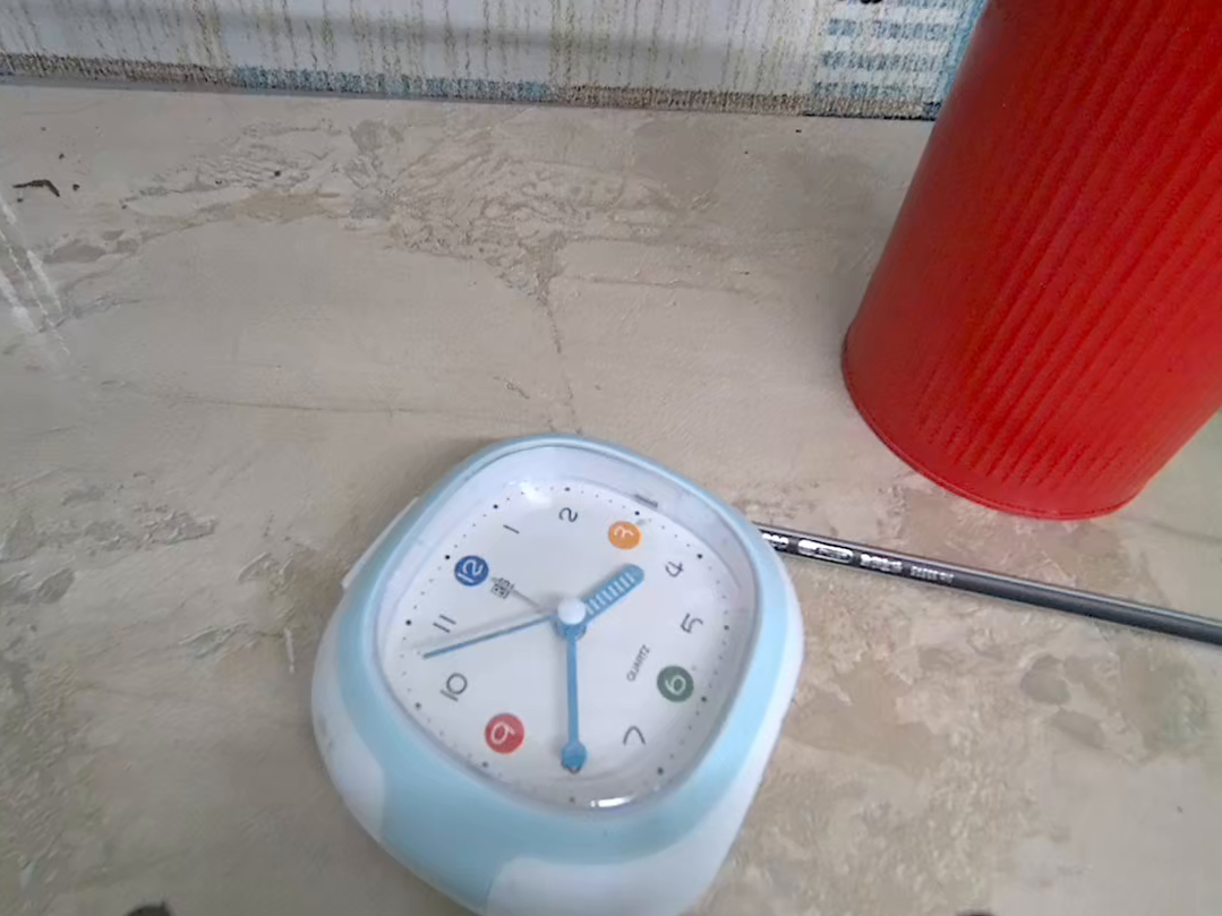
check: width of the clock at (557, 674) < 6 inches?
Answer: yes
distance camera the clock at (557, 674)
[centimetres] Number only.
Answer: 15.0
